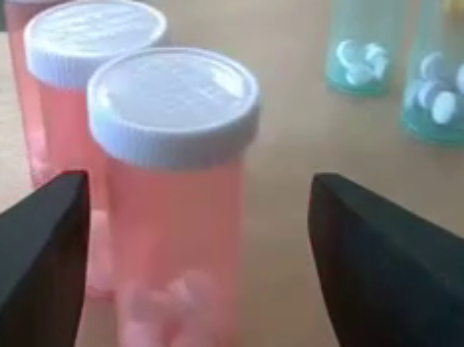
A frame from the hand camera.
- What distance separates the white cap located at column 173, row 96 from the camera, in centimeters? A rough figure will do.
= 10
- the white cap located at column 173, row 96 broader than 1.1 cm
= yes
